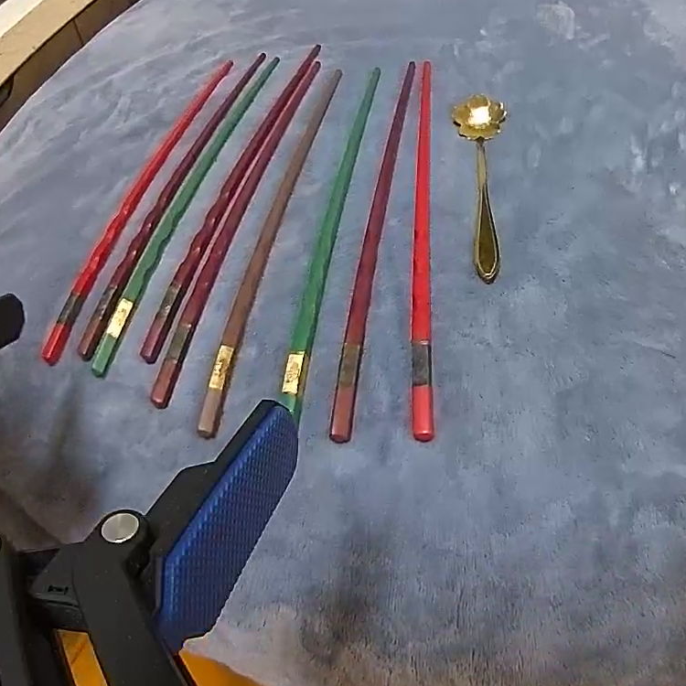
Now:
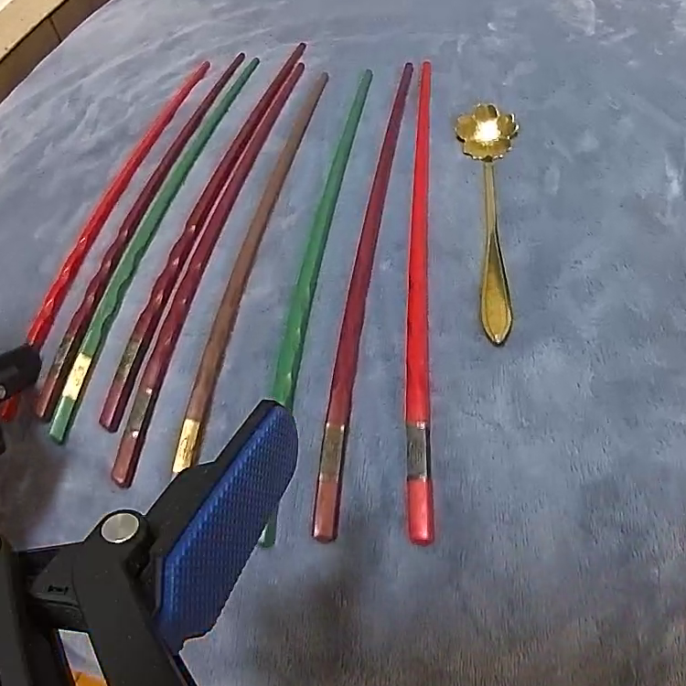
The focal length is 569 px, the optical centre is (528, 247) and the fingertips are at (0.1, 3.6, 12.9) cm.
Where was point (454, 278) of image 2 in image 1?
[452, 231]
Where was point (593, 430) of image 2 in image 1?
[566, 348]
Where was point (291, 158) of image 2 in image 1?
[311, 140]
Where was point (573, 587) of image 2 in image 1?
[550, 476]
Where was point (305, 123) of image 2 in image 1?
[322, 111]
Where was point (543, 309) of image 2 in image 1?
[525, 254]
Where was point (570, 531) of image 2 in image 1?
[547, 429]
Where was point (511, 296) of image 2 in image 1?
[499, 245]
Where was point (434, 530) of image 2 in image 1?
[433, 427]
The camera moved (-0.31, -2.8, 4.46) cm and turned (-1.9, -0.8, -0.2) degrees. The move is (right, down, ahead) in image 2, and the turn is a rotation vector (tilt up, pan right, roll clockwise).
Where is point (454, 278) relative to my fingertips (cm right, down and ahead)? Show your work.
Match in image 1: (452, 231)
Lens distortion: small
Corrected for the turn = (452, 231) rotated by (1.9, 0.8, 0.2) degrees = (460, 212)
Disparity in y = 212 - 278 = -66 px
Pixels from centre = 212 - 247 = -35 px
Depth = (focal length * move down - pixels from centre * move ahead) / disparity = (569 * (-2.8) - (-35) * 4.46) / (-66) = (-1593.2 - (-156.1)) / (-66) = -1437.1 / (-66) = 21.8 cm
Right of the camera = (x - centre x) * depth / focal length = (454 - 528) * 21.8 / 569 = -2.8 cm
Down from the camera = (y - centre y) * depth / focal length = (278 - 247) * 21.8 / 569 = 1.2 cm
Offset = (right, down, depth) - fingertips = (-2.8, 1.2, 21.8) - (0.1, 3.6, 12.9) = (-2.9, -2.4, 8.9) cm
Between the fingers? no
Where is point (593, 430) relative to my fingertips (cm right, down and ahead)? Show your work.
Match in image 1: (566, 348)
Lens distortion: small
Corrected for the turn = (566, 348) rotated by (1.9, 0.8, 0.2) degrees = (573, 329)
Disparity in y = 329 - 430 = -101 px
Pixels from centre = 329 - 247 = 82 px
Depth = (focal length * move down - pixels from centre * move ahead) / disparity = (569 * (-2.8) - 82 * 4.46) / (-101) = (-1593.2 - 365.72) / (-101) = -1958.92 / (-101) = 19.4 cm
Right of the camera ~ 2.3 cm
Down from the camera ~ 6.5 cm
Offset = (right, down, depth) - fingertips = (2.3, 6.5, 19.4) - (0.1, 3.6, 12.9) = (2.2, 2.9, 6.5) cm
Between the fingers? no
